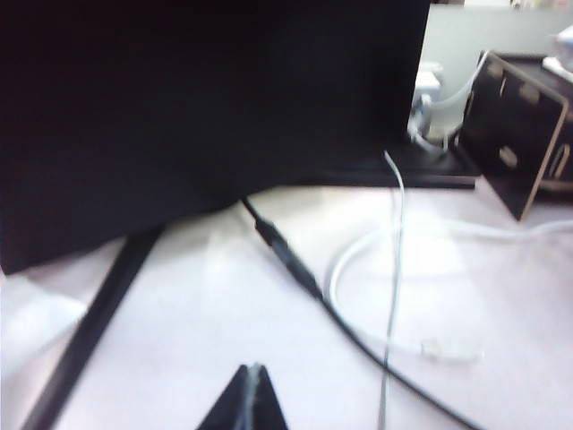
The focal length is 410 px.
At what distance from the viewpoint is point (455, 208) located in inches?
16.77

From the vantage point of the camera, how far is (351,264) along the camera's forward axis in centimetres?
34.6

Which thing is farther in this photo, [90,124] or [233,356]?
[233,356]

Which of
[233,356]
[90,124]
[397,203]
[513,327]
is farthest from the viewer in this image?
[397,203]

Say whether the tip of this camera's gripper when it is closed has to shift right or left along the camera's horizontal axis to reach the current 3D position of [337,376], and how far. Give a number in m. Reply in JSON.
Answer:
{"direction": "right", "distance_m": 0.036}

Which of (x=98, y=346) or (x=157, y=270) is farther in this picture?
(x=157, y=270)

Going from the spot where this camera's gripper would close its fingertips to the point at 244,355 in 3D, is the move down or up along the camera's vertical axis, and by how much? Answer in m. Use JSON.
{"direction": "down", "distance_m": 0.053}

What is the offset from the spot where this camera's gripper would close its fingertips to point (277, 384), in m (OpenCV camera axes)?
(-0.001, 0.065, 0.154)

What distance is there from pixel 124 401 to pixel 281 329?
4.16 inches

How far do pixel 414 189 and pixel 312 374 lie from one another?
0.271 metres

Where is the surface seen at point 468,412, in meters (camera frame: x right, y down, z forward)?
(0.101, 0.114, 0.237)

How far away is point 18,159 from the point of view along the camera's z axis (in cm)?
22.8

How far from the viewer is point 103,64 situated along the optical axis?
0.746ft

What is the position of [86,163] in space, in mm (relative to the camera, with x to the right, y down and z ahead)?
(-128, -32, 252)

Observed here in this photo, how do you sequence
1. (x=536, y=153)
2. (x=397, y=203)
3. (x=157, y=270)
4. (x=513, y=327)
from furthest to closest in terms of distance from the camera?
(x=397, y=203) → (x=536, y=153) → (x=157, y=270) → (x=513, y=327)

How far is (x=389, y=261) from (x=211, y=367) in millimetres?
172

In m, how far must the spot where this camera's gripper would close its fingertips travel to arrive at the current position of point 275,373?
0.172

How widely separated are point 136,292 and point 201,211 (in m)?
0.079

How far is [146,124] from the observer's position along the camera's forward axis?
0.261m

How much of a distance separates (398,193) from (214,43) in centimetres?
26.7

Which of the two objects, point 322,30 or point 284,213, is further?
point 284,213

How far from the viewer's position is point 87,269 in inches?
12.97

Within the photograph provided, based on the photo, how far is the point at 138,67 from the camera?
0.239 m

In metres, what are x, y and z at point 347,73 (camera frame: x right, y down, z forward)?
(0.044, -0.118, 0.336)

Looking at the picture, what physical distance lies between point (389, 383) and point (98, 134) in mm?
233

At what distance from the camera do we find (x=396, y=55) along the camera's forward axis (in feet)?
1.168

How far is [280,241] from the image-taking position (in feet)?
1.121
